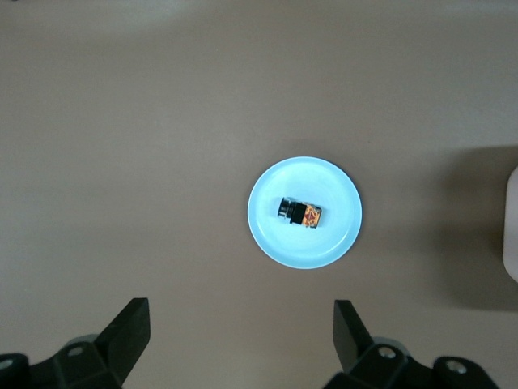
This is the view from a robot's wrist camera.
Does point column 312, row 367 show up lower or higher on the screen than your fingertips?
lower

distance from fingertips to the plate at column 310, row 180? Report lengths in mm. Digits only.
376

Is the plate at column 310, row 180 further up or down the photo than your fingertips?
up

